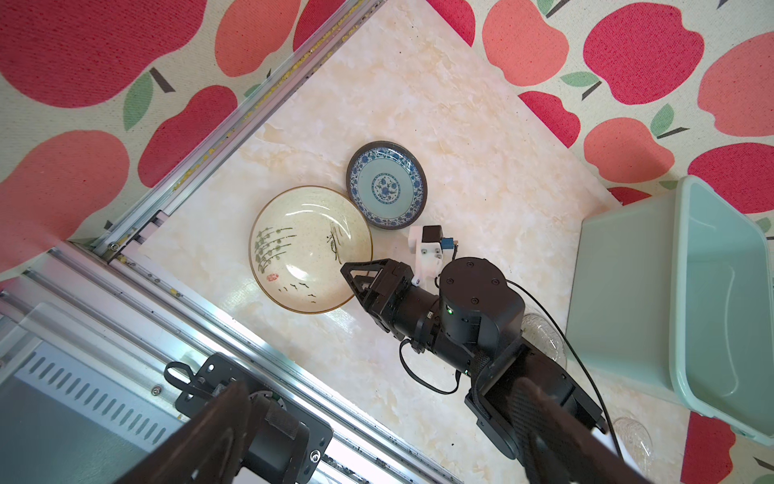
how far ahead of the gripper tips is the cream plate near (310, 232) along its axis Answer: about 33.0 centimetres
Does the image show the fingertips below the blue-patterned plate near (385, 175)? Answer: yes
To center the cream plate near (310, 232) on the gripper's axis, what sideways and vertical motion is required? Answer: 10.8 centimetres left; 10.1 centimetres down
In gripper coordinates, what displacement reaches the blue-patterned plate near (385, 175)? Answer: 1.4 centimetres right; 4.0 centimetres down; 42.4 centimetres forward
